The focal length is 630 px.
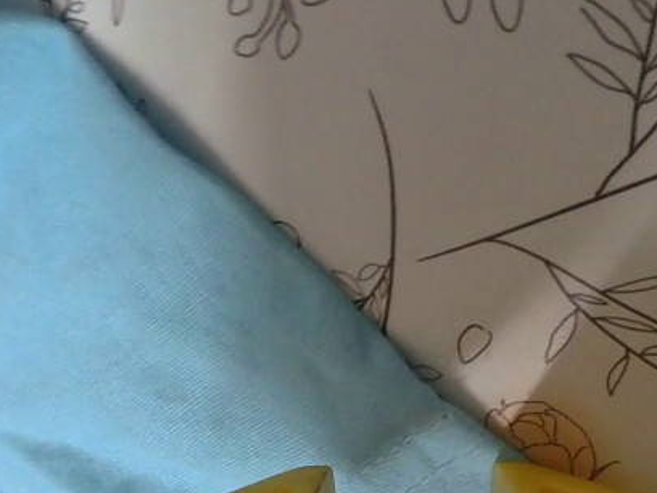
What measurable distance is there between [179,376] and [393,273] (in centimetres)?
4.5

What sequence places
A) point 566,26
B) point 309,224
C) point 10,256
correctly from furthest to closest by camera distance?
point 10,256 → point 309,224 → point 566,26

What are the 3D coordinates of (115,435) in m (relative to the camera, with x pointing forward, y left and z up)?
(0.128, 0.041, -0.037)

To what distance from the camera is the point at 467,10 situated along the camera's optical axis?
0.07 metres

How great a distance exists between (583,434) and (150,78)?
0.08m

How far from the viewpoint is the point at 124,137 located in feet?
0.31

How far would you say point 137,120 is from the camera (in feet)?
0.31

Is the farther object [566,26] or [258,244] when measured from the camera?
[258,244]

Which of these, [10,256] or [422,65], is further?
[10,256]

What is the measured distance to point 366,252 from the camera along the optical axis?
0.09 meters

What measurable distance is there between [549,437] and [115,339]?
74 mm

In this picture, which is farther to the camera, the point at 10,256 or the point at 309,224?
the point at 10,256

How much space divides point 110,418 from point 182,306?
38 millimetres

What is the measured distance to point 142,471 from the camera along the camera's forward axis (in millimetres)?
131

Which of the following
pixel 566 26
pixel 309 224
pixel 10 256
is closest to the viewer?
pixel 566 26

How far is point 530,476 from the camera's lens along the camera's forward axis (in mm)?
80

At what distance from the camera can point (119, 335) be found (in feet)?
0.37

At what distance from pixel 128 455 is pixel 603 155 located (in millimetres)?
107

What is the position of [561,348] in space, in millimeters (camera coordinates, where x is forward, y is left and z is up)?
(76, -29, -13)

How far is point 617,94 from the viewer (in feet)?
0.20

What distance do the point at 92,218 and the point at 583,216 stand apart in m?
0.07

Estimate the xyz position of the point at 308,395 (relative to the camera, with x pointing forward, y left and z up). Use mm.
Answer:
(97, 3, -23)

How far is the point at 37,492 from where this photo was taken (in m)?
0.16
